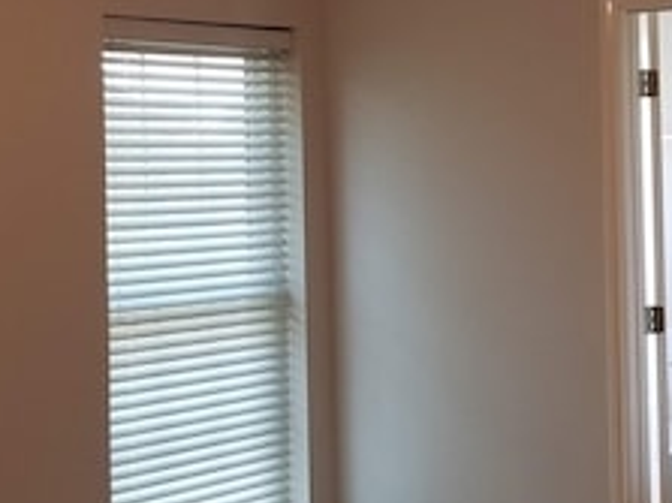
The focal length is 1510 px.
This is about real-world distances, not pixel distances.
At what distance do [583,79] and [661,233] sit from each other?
0.53 metres

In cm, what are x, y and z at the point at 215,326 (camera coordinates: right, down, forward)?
(-39, 24, 494)

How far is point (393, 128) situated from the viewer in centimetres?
503

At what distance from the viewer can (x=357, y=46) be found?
5.11m

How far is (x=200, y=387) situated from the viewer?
16.0ft

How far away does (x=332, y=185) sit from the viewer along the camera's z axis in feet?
17.1

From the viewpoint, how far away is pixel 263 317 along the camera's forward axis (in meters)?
5.11

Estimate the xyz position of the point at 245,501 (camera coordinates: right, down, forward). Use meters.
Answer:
(-0.30, 0.83, 5.07)

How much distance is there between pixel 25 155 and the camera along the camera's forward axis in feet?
14.1

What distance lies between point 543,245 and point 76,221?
1.43 m

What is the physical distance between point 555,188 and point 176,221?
120 centimetres

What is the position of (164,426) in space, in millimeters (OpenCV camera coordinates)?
(-540, 549, 4786)

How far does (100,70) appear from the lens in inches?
176

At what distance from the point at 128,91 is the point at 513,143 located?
3.98 ft

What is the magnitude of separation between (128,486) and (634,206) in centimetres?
177

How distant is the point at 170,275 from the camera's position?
15.7 ft

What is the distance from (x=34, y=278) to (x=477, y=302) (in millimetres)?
1418

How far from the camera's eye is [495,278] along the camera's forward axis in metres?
4.81
